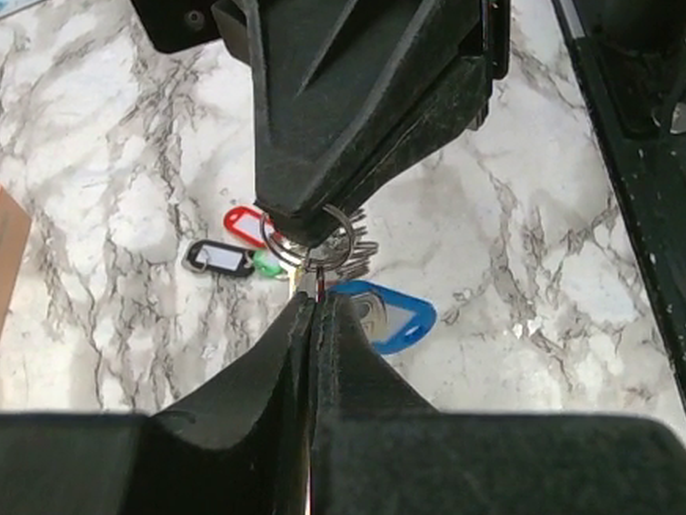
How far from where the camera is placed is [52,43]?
0.54 m

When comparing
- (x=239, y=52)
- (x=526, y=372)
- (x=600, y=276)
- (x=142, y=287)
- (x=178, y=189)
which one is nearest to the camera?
(x=239, y=52)

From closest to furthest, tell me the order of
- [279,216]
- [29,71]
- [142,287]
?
[279,216] → [142,287] → [29,71]

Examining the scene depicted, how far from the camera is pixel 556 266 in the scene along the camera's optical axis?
0.40 metres

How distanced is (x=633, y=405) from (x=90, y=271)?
0.35 metres

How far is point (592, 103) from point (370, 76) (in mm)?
373

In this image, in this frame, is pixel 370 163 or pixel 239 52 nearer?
pixel 370 163

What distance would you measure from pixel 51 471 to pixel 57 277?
0.43 metres

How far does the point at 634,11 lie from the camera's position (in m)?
0.44

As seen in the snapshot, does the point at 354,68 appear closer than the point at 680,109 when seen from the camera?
Yes

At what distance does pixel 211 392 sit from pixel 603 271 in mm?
355

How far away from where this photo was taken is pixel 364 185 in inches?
5.68

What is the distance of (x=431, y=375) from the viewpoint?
368 mm

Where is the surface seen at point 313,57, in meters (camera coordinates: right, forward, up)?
(-0.007, 0.154, 0.051)

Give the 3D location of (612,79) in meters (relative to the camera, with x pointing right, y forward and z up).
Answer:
(0.205, 0.458, 0.135)

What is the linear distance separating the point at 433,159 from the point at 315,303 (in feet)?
1.08

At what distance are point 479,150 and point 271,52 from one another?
0.31 metres

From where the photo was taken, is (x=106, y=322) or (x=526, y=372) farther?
(x=106, y=322)

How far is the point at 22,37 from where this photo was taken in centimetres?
55.2

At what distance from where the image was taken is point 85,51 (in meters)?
0.54

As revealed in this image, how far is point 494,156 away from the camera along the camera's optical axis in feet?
1.45

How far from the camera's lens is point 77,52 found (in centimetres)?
53.5

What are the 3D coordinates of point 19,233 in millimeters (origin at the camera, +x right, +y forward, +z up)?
(-226, 431, 17)
